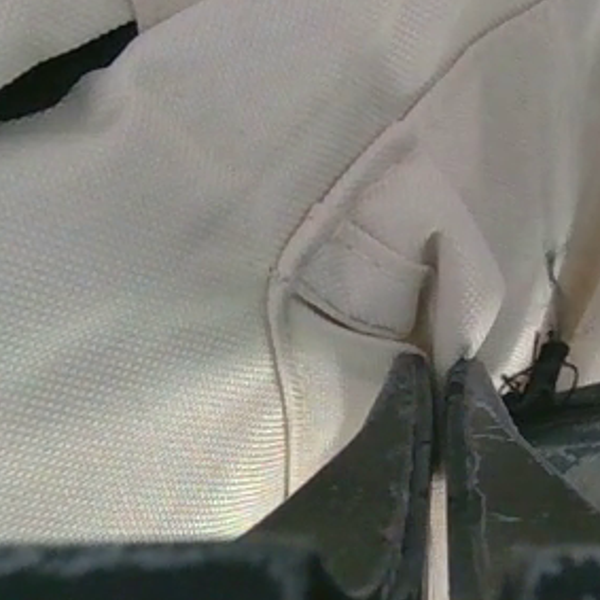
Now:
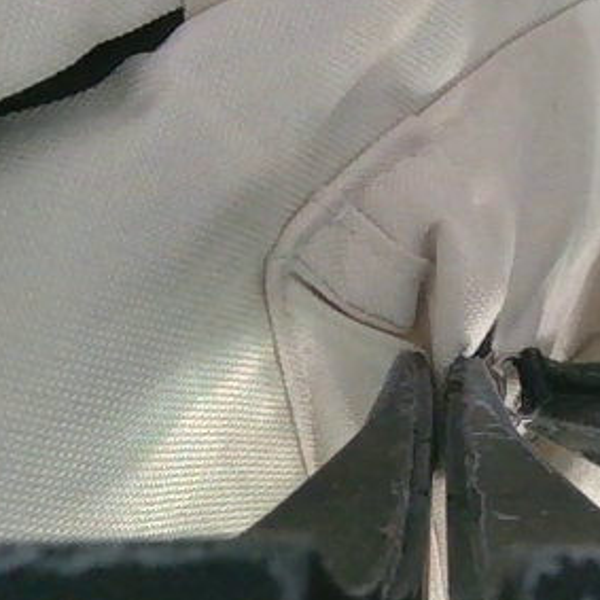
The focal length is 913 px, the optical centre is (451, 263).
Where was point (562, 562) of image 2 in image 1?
on the gripper
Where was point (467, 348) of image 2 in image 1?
moved
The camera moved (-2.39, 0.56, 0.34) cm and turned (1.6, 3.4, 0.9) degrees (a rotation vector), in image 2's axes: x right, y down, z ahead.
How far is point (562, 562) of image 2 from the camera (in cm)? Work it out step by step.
Same point in image 1: it moves with the camera, so can't triangulate
Estimated depth ≈ 3.4 cm
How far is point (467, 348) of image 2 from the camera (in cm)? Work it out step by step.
Same point in image 1: it moved, so can't triangulate
Estimated depth ≈ 16.4 cm
